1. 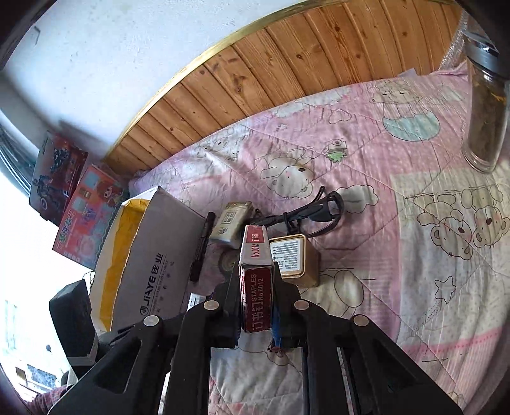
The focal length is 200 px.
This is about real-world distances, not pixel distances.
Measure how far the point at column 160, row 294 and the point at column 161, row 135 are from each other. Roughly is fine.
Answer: That's roughly 576 mm.
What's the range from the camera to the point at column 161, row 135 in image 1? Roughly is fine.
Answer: Looks like 619 mm.
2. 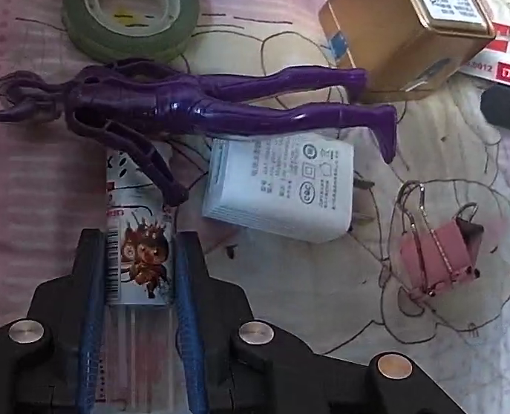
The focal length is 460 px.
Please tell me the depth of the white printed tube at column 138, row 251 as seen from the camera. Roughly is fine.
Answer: The camera is 115 mm from the white printed tube at column 138, row 251.
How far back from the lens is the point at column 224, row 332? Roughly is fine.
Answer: I'd say 87 mm.
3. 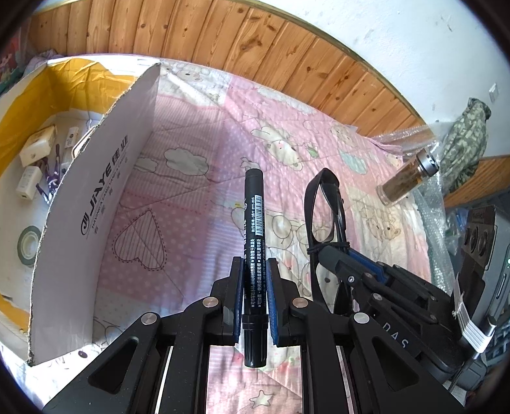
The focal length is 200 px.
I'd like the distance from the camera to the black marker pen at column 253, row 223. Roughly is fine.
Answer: I'd estimate 127 mm.
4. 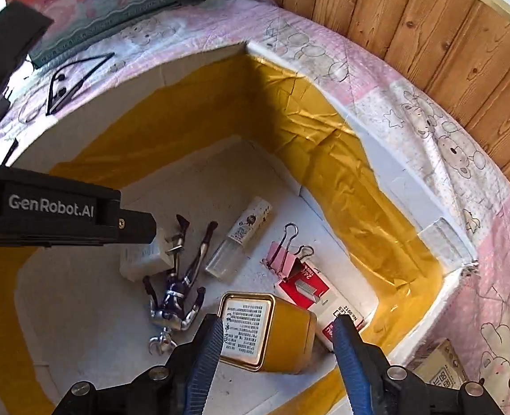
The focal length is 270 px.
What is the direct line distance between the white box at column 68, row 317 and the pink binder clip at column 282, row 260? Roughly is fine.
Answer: That's roughly 206 mm.
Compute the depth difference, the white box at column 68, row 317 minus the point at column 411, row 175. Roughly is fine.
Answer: 65 mm behind.
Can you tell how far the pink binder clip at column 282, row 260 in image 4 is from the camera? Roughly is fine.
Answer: Roughly 208 mm.
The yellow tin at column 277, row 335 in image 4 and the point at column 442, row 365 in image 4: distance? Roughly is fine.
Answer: 155 mm or so.
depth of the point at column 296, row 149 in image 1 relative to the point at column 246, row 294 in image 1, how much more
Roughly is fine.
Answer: Around 259 mm deeper.
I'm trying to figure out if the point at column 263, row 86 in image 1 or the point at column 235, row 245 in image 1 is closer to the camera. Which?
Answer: Should be the point at column 235, row 245 in image 1.
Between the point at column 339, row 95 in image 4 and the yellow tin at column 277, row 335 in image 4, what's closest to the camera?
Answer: The yellow tin at column 277, row 335 in image 4 is in front.
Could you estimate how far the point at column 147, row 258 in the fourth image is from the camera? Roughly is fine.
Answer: Maybe 203 mm.
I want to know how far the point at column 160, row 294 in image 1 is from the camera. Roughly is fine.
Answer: The camera is 275 mm from the point at column 160, row 294 in image 1.
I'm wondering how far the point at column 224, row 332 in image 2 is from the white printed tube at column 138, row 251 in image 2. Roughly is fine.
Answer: About 39 mm apart.
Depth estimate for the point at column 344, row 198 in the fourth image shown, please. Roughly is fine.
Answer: Roughly 198 mm.
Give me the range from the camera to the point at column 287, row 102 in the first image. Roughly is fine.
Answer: The camera is 440 mm from the point at column 287, row 102 in the first image.
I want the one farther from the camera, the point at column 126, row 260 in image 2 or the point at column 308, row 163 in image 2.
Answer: The point at column 308, row 163 in image 2, it's more distant.
